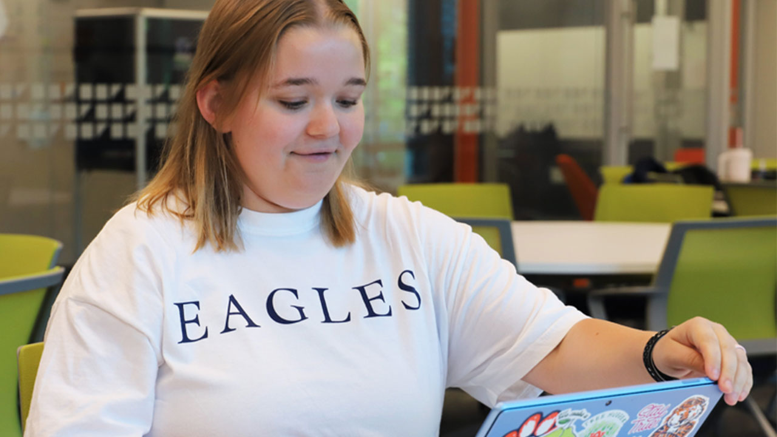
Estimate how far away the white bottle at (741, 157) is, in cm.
542.6
